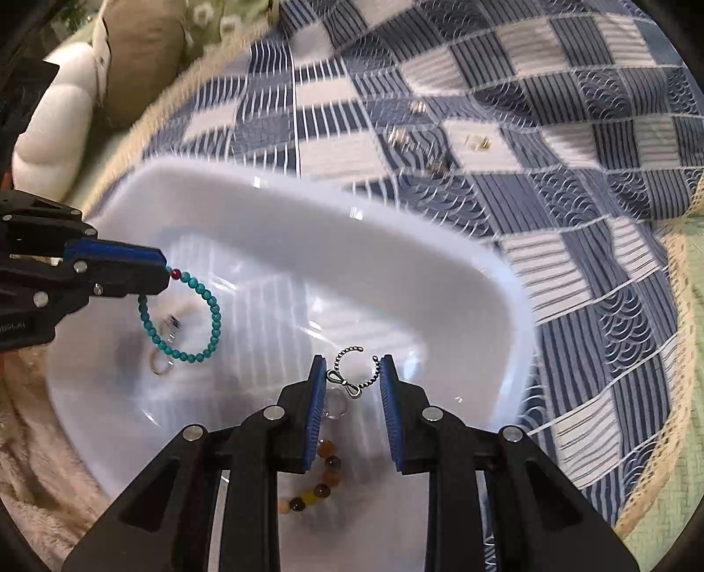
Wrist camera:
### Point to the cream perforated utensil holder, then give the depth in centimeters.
no cream perforated utensil holder in this image

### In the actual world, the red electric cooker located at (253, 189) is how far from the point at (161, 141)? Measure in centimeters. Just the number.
not in frame

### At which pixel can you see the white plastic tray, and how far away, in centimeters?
(308, 220), 13 cm

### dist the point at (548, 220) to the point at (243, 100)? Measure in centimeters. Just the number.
38

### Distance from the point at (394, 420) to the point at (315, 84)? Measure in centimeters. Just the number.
38

